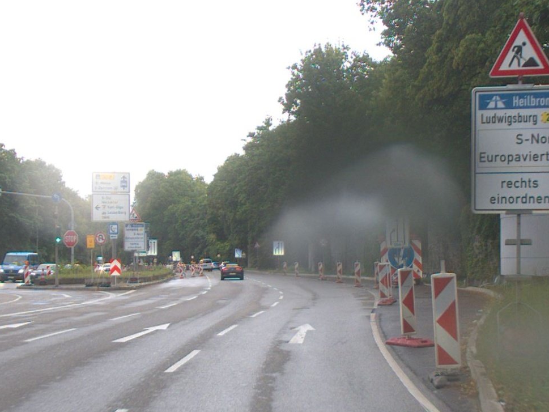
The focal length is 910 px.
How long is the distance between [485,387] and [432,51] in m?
20.4

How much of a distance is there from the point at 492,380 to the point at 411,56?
77.7ft

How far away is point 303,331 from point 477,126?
6.88m

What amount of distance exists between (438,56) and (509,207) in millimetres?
17519

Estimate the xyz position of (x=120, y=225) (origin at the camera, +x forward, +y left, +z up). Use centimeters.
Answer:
(5085, 851, -105)

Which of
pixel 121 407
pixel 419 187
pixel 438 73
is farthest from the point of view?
pixel 419 187

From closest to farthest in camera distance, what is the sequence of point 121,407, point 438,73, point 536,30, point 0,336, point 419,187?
1. point 121,407
2. point 536,30
3. point 0,336
4. point 438,73
5. point 419,187

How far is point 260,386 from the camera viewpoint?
34.0 ft

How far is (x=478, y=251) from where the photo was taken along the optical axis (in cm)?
4703

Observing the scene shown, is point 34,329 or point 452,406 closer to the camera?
point 452,406

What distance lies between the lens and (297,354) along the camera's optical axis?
13.8 m

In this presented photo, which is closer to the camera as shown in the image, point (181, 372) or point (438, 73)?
point (181, 372)

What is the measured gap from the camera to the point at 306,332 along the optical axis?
17659 mm

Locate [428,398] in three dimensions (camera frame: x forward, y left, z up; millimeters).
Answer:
(9462, -1600, -1916)

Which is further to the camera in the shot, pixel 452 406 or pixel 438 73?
pixel 438 73

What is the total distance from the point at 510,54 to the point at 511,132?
3.25ft

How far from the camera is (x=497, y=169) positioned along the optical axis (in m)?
12.4

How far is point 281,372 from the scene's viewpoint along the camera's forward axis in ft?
38.7

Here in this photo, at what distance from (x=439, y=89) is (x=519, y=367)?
818 inches

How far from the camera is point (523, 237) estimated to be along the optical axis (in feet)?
114

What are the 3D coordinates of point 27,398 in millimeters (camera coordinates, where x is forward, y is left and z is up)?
(9436, 2564, -1899)

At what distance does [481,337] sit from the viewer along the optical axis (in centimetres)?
1440

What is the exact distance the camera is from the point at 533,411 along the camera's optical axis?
7640 mm
